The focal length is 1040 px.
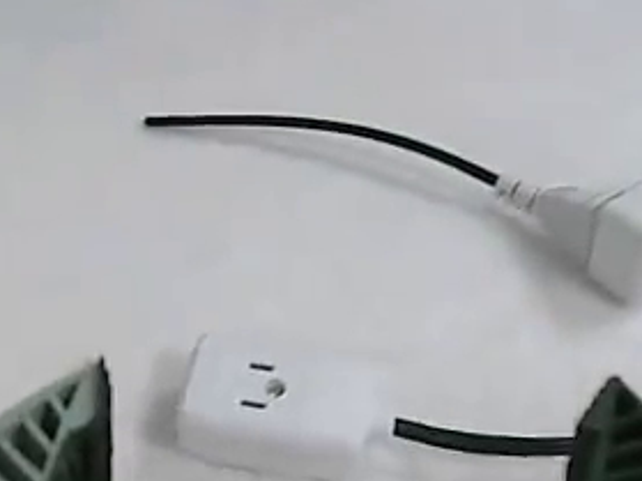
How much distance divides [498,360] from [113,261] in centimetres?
12.2

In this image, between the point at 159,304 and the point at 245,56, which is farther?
the point at 245,56

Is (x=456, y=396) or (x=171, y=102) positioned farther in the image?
(x=171, y=102)

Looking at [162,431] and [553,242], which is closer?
[162,431]

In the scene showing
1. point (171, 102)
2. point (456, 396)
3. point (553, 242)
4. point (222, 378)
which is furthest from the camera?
point (171, 102)

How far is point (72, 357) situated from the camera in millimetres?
306

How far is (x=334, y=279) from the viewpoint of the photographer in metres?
0.33

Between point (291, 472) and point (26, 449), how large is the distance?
0.18m

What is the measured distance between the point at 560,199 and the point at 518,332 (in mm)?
42

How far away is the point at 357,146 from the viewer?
1.226 ft

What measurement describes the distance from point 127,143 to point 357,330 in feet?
0.37

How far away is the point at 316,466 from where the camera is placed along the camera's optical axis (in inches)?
10.91

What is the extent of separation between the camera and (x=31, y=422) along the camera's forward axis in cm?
10.6

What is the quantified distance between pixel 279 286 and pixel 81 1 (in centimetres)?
17.7

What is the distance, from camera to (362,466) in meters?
0.29

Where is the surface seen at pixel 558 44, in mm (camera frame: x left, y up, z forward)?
(-90, 76, 416)

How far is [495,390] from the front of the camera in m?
0.31

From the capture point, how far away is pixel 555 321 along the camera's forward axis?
0.33 m

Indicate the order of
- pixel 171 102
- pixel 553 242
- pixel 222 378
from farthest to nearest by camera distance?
pixel 171 102 > pixel 553 242 > pixel 222 378

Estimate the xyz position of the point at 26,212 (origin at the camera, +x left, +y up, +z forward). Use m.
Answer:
(0.100, 0.009, 0.346)

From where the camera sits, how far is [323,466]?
27.7 centimetres

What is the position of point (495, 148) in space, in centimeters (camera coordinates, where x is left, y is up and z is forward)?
(-6.0, 3.2, 37.5)

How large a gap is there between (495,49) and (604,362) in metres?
0.15
